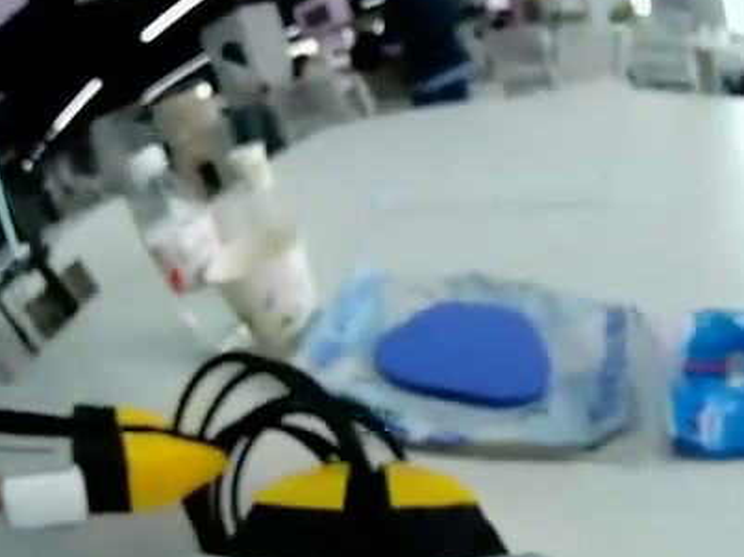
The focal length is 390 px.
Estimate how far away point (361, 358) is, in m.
0.26
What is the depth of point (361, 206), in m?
0.49
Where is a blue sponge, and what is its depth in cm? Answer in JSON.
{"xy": [465, 352], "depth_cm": 22.6}
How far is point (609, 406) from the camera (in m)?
0.15
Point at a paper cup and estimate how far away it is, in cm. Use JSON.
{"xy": [260, 272], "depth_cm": 24.1}
